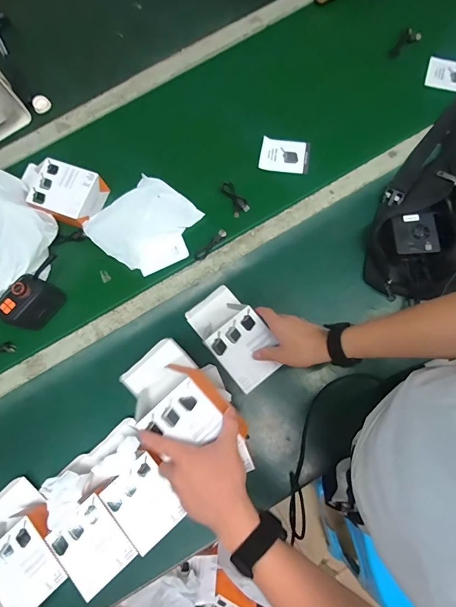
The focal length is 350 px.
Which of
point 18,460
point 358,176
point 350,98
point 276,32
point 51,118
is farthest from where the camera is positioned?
point 350,98

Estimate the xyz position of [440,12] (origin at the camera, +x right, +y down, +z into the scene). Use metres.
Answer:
(0.511, -0.699, 0.843)

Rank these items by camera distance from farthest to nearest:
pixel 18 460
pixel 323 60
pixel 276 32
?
pixel 323 60 > pixel 276 32 > pixel 18 460

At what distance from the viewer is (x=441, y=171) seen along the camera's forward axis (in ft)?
2.096

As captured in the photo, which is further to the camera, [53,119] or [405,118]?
[405,118]

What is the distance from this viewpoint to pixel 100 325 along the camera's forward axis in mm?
675

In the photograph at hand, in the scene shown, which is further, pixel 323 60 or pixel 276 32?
pixel 323 60

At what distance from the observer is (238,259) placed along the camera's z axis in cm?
68.0

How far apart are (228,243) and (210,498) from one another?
454mm

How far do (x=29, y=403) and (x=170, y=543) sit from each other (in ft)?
1.591

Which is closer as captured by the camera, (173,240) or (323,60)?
(173,240)

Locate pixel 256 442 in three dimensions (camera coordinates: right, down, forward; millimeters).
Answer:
(50, 240, 608)

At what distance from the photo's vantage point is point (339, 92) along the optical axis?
3.703 ft

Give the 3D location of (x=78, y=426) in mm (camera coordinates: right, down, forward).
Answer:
(-278, 229, 655)

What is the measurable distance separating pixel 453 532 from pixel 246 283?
49.7 cm

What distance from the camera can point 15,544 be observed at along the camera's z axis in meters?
0.538

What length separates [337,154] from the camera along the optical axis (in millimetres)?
1390

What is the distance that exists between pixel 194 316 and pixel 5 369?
0.375m

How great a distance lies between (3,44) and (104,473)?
0.975 m

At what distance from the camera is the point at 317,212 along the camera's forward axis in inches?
27.37

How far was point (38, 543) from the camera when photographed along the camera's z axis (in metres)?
0.540

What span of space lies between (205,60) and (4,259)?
62.2 cm

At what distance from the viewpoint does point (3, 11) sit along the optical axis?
0.829 metres
